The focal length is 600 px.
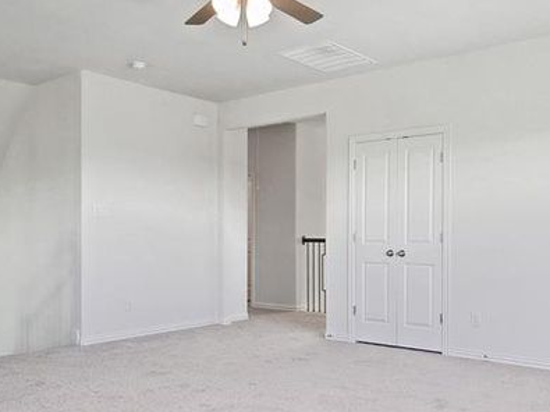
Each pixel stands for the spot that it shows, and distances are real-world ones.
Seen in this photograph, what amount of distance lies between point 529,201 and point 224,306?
381 cm

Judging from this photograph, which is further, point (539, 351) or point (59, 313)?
point (59, 313)

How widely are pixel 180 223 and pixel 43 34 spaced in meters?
2.74

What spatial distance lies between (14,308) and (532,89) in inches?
243

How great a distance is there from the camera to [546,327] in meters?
5.03

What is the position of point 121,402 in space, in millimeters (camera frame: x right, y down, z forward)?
(-1015, 1307, 3895)

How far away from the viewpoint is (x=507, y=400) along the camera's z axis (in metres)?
4.05

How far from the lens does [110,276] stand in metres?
6.26

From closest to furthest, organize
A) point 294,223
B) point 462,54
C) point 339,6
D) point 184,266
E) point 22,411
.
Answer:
1. point 22,411
2. point 339,6
3. point 462,54
4. point 184,266
5. point 294,223

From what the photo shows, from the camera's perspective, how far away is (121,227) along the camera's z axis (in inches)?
253

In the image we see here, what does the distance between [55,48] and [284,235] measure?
15.2 ft

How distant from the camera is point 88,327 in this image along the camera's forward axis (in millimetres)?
5989

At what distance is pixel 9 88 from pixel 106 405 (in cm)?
424

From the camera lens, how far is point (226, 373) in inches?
186

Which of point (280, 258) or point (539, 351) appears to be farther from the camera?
point (280, 258)

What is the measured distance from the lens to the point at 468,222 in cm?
552

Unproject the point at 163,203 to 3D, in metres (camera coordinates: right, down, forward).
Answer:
(-1.28, -0.01, 6.88)

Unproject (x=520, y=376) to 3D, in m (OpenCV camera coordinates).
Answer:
(1.92, 1.35, 4.72)

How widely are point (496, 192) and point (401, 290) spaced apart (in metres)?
1.29

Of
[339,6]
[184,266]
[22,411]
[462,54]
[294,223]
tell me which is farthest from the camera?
[294,223]

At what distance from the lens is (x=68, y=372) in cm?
476

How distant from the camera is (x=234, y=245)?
765 centimetres

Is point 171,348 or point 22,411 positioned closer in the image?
point 22,411
